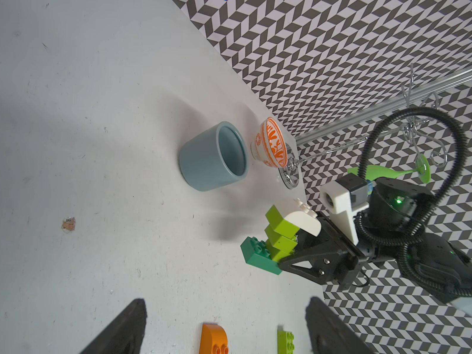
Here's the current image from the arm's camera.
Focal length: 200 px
Could you estimate how far the lime brick located at 286,229 is from the camera (m)?
0.264 metres
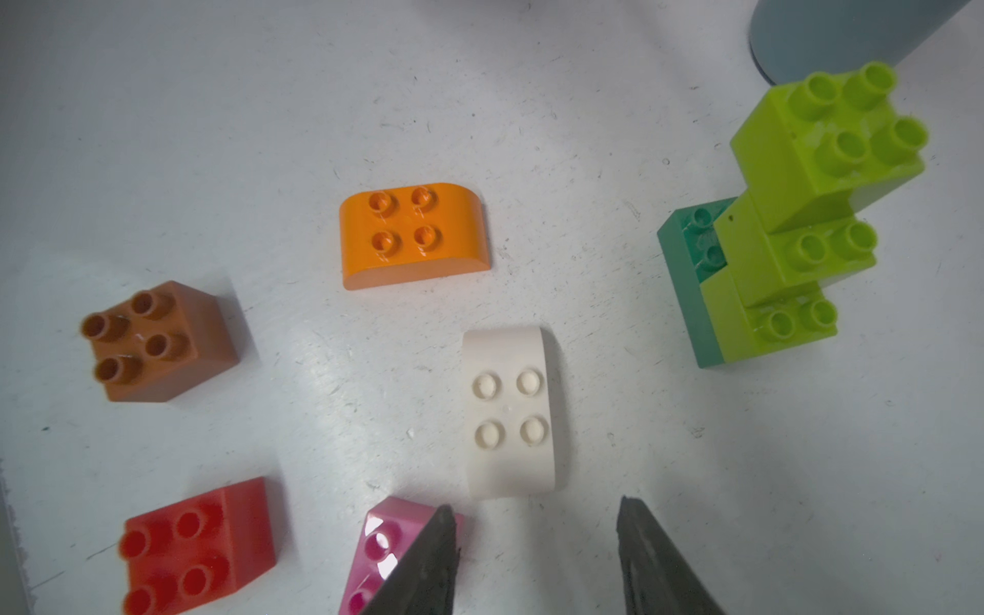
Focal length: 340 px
Could you estimate how far the lime square brick located at 825,146 is from the camera (m)?
0.085 metres
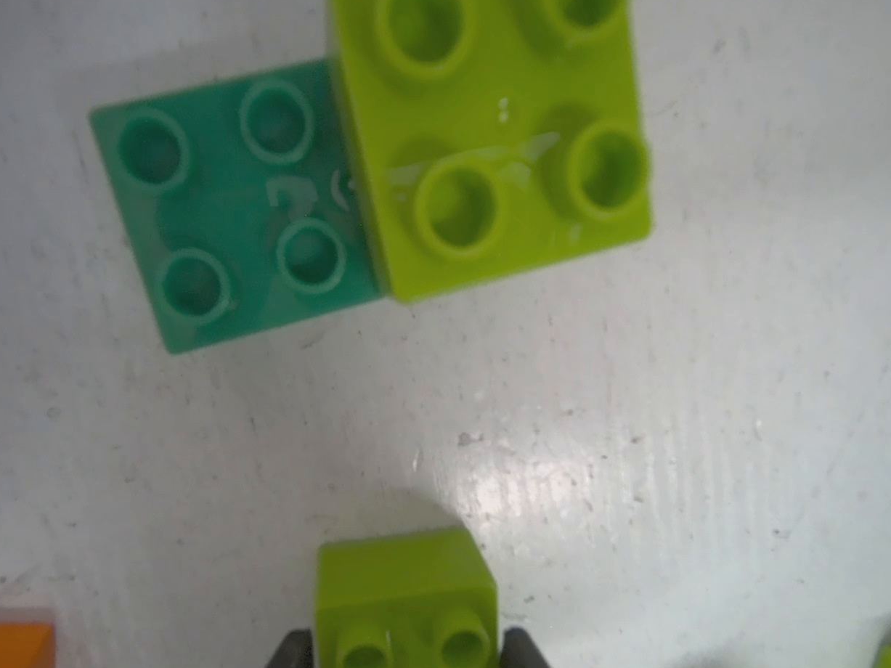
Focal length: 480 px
Could you estimate how far the lime brick located at 404,592 is from the camera (m)?
0.083 metres
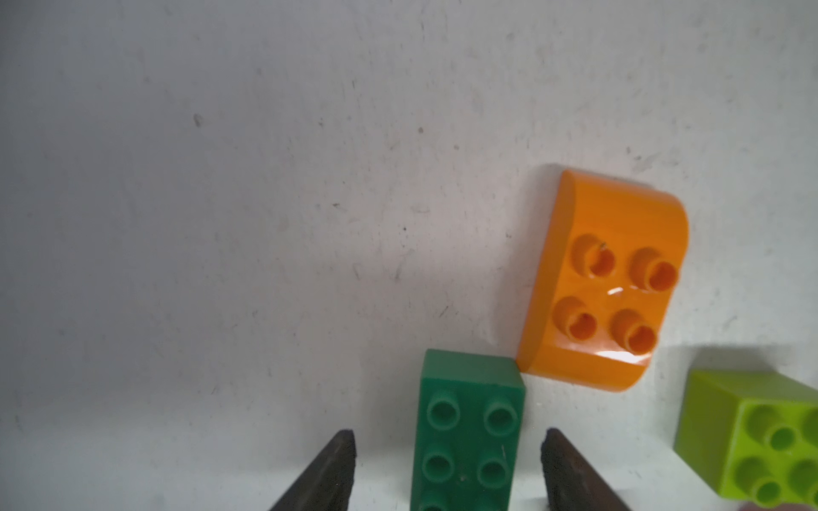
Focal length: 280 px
Could you estimate how far the dark green brick located at 473,389 is from the camera (m)?
0.083 metres
